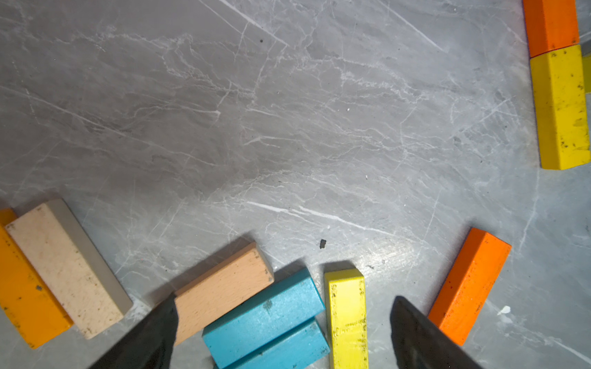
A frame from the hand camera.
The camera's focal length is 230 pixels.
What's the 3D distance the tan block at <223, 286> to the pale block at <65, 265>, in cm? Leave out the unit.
10.4

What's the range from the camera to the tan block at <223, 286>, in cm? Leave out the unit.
16.8

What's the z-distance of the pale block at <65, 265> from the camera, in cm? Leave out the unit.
15.0

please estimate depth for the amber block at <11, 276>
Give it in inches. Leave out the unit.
5.7

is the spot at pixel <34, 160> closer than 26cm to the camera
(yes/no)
yes

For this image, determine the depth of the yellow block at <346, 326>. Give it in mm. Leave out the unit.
187

